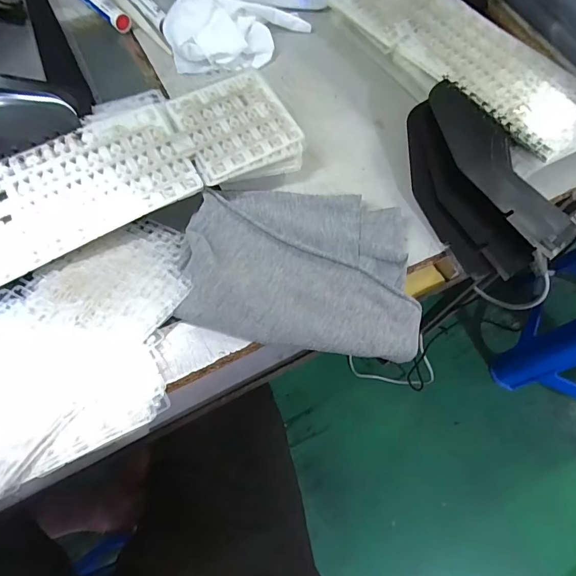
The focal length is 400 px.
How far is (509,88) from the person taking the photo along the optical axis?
12.42 inches

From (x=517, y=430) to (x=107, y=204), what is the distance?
1.228 meters

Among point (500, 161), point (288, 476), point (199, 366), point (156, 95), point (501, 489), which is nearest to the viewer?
point (199, 366)

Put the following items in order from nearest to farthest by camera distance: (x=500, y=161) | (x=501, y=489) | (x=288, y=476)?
(x=500, y=161) < (x=288, y=476) < (x=501, y=489)

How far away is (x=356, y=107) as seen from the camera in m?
0.368

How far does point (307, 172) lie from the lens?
333 millimetres

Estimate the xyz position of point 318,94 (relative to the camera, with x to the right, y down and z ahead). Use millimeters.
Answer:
(29, -181, 374)

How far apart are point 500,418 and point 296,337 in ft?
3.619

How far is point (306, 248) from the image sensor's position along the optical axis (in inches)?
11.54

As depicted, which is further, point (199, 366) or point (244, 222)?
point (244, 222)

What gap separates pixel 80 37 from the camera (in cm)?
39.8

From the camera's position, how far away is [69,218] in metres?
0.278

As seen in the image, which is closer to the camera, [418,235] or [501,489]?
[418,235]

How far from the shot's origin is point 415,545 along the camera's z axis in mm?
989

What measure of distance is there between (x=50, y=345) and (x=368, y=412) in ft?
3.182

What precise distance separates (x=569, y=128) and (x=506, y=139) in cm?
4.9

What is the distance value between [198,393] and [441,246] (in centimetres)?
29.2

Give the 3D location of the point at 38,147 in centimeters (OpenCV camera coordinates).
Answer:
(-17.4, -9.8, 28.2)

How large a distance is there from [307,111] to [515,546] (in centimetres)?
117.6

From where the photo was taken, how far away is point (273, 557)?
407 millimetres

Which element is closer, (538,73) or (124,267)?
(124,267)

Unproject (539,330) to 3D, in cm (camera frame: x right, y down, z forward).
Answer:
(64.2, 10.9, 101.2)

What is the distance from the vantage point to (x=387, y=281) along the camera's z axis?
0.952ft
